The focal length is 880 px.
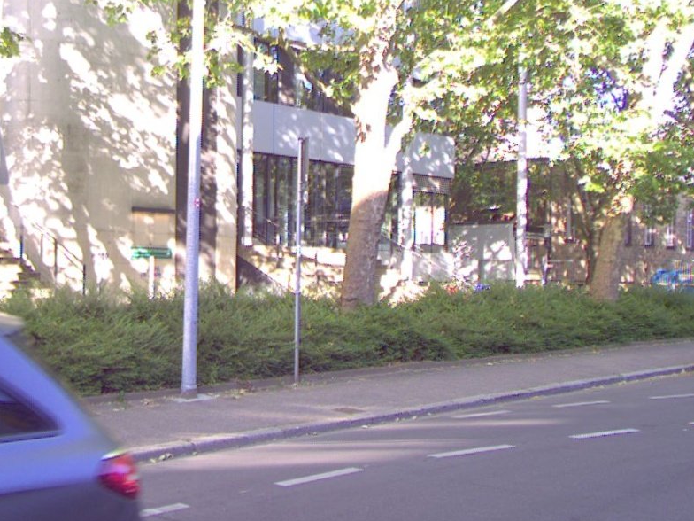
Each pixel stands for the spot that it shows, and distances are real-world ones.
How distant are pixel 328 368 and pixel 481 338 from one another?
4024 millimetres

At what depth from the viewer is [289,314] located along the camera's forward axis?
43.6 feet

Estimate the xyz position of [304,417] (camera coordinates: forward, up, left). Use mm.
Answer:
(9490, -1614, 472)

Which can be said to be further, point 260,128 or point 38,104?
point 260,128

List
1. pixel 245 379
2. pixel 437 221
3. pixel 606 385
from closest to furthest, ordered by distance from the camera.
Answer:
pixel 245 379, pixel 606 385, pixel 437 221

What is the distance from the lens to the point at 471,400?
38.4ft

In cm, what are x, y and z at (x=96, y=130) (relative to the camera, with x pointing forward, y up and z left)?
(1892, 279, 554)

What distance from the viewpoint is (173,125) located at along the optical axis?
20.7m

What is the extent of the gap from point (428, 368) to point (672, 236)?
53.9 metres

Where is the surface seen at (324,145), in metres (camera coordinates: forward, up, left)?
(32.39, 3.99, 0.90)

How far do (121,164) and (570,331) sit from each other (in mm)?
10017

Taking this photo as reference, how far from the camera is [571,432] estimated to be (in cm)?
931

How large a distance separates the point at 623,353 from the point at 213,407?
423 inches

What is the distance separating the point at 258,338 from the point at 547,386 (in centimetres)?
420

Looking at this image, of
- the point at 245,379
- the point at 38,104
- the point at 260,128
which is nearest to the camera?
the point at 245,379

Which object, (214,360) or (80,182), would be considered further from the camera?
(80,182)

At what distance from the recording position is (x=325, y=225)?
28667 millimetres

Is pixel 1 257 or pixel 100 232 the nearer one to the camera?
pixel 1 257

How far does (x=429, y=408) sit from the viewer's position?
36.0 ft

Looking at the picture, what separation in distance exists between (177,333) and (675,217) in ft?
155

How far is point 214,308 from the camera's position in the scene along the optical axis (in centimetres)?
1247

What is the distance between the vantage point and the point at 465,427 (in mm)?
9623

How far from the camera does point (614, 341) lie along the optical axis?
19703 millimetres
